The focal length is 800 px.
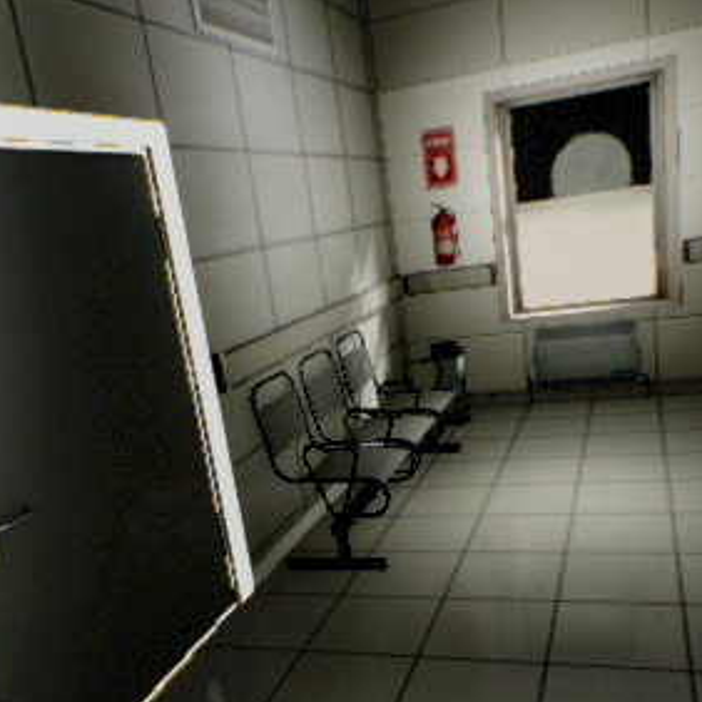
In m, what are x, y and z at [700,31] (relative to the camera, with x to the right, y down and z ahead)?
(2.40, -2.14, 5.96)

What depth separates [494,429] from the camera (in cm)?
615

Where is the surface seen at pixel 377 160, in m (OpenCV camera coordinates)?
(0.20, -1.44, 6.59)

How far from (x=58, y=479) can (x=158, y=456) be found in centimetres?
61

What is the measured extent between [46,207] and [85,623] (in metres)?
1.44

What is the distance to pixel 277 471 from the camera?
4.04 metres

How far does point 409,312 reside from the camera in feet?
22.8

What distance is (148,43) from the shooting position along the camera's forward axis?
3545 mm

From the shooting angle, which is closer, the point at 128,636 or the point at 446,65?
the point at 128,636

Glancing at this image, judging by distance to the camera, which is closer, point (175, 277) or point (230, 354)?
point (175, 277)

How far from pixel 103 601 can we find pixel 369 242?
3.99m

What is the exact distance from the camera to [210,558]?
11.5 ft

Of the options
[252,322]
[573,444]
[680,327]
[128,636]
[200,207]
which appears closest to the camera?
[128,636]

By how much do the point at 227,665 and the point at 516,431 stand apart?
3.40 meters

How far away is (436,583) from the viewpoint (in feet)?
12.0

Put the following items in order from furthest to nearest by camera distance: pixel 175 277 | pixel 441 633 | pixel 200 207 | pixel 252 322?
pixel 252 322 > pixel 200 207 > pixel 175 277 > pixel 441 633

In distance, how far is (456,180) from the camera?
6.64 meters

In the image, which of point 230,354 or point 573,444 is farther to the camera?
point 573,444

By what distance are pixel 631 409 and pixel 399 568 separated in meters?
3.03

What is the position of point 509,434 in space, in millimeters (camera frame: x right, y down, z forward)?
(1177, 657, 5960)

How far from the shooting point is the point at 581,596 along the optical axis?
3.37 m

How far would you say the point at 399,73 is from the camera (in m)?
6.64

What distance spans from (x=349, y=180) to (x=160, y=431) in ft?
10.3
